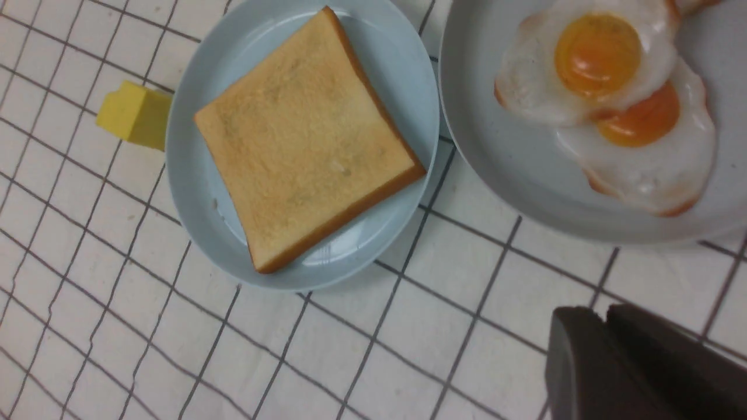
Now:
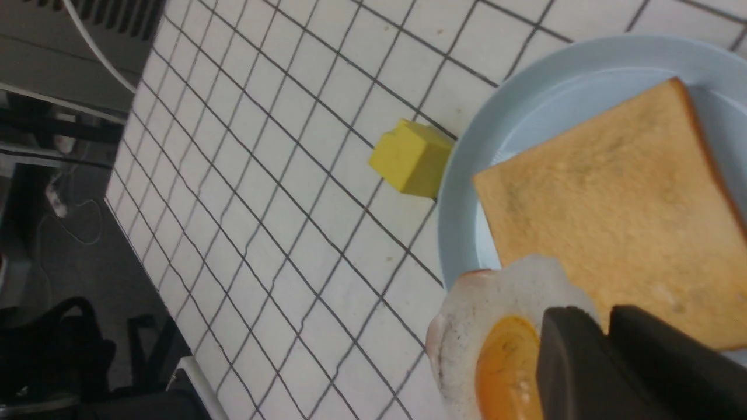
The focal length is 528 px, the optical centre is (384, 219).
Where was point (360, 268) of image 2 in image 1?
[104, 236]
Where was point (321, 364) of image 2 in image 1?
[73, 346]
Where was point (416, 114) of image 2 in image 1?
[144, 82]
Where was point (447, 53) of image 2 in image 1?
[165, 26]
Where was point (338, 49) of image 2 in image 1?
[66, 39]
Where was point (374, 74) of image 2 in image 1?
[103, 56]
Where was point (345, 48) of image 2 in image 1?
[72, 38]
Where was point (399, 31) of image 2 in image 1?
[122, 14]
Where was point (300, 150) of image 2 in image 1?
[33, 142]
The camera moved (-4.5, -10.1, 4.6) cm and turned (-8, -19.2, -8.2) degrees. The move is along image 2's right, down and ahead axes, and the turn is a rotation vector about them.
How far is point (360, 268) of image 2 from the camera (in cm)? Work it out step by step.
Match in image 1: (104, 236)
Lens distortion: small
Corrected for the turn = (104, 236) rotated by (8, 19.2, 8.2) degrees = (306, 139)
Parallax in y = 139 - 268 = -129 px
Pixels from centre = 139 - 219 = -80 px
Depth = (focal length · move down - pixels from centre · move ahead) / parallax = (528 · (-10.1) - (-80) · 4.6) / (-129) = (-5332.8 - (-368)) / (-129) = -4964.8 / (-129) = 38.5 cm
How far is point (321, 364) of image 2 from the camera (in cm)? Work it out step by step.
Match in image 1: (73, 346)
Lens distortion: small
Corrected for the turn = (73, 346) rotated by (8, 19.2, 8.2) degrees = (274, 232)
Parallax in y = 232 - 364 = -132 px
Pixels from centre = 232 - 219 = 13 px
Depth = (focal length · move down - pixels from centre · move ahead) / parallax = (528 · (-10.1) - 13 · 4.6) / (-132) = (-5332.8 - 59.8) / (-132) = -5392.6 / (-132) = 40.9 cm
